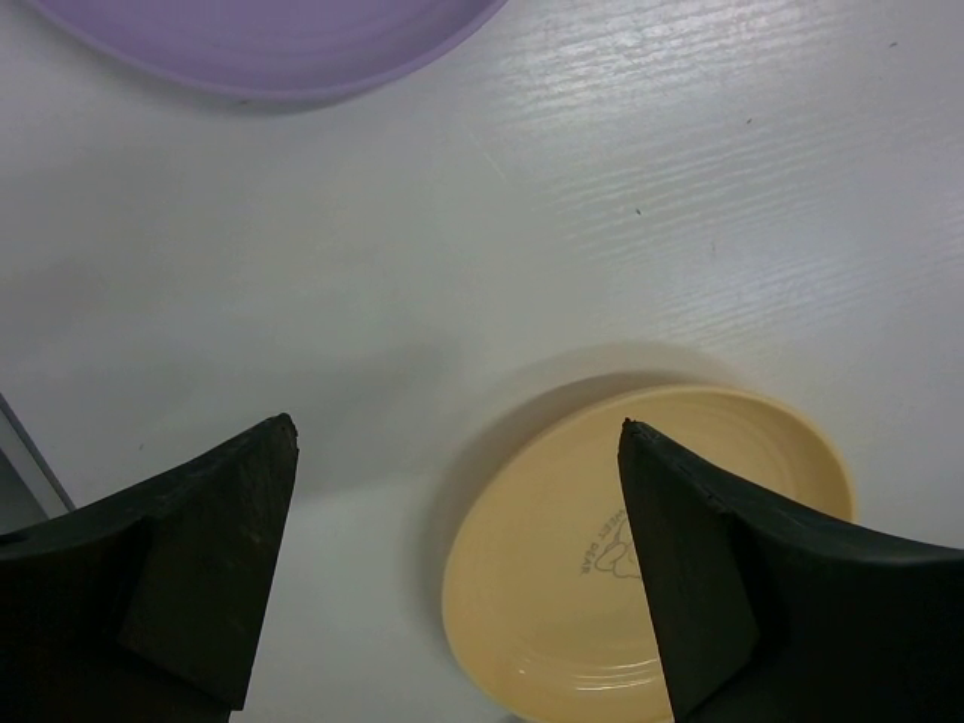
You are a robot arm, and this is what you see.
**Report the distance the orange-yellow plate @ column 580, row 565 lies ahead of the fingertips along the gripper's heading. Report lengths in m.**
approximately 0.028 m

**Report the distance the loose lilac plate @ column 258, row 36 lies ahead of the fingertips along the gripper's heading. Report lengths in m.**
approximately 0.119 m

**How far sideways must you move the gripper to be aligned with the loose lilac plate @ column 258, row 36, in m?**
left: 0.066 m

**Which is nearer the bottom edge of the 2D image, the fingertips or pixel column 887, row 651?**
pixel column 887, row 651

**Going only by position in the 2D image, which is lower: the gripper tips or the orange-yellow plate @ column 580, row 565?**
the orange-yellow plate @ column 580, row 565

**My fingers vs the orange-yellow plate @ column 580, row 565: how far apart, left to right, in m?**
right: 0.053 m

